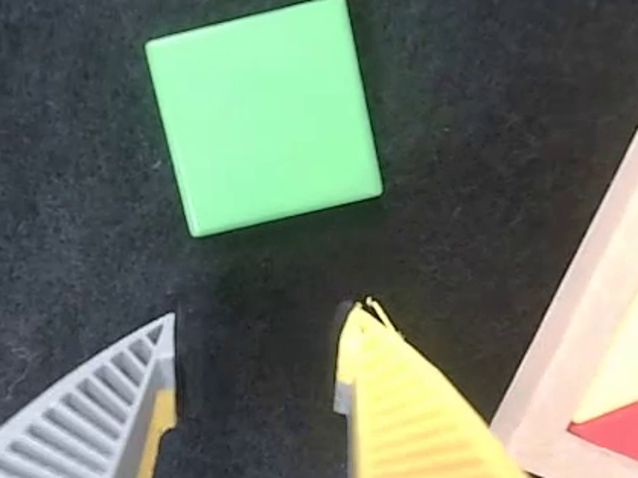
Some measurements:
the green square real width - 4 cm
